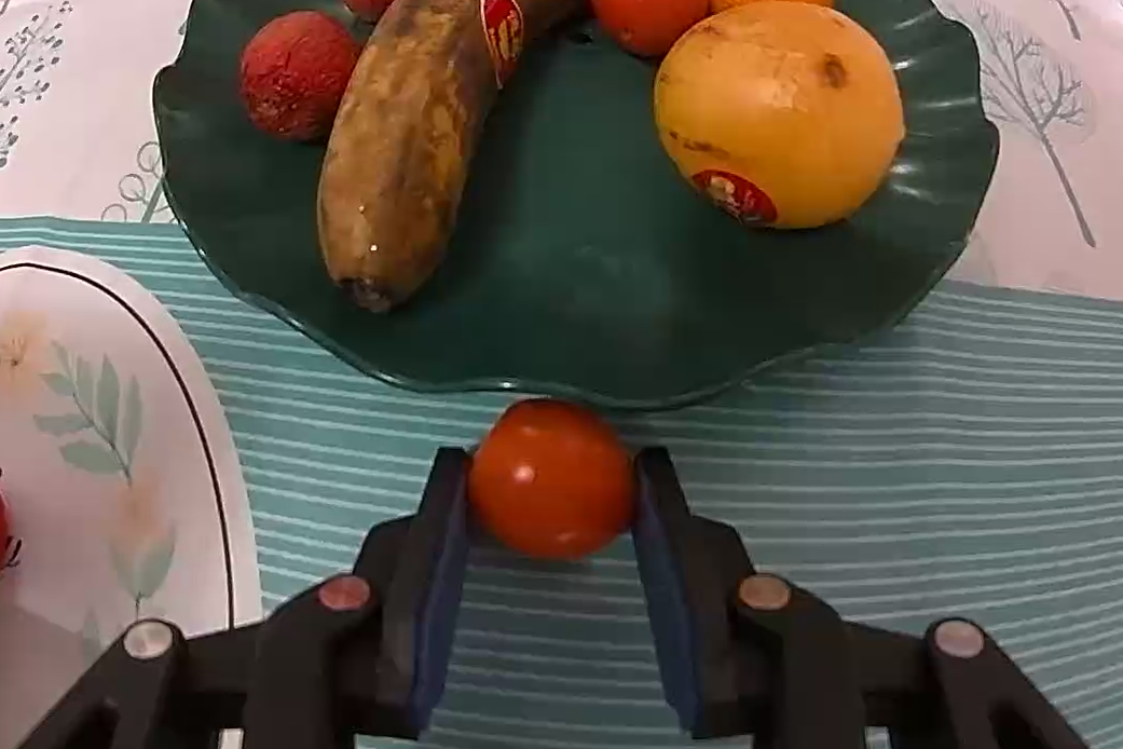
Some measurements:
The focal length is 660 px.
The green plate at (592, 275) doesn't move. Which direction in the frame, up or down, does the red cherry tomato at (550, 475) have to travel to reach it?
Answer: Up.
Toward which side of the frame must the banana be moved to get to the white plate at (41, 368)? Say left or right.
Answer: Left.
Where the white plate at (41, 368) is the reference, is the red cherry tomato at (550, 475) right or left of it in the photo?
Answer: Right.
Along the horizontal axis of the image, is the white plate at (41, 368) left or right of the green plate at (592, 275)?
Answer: Left.
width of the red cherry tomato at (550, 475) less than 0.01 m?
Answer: No.
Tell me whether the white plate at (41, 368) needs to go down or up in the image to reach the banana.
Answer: Up.
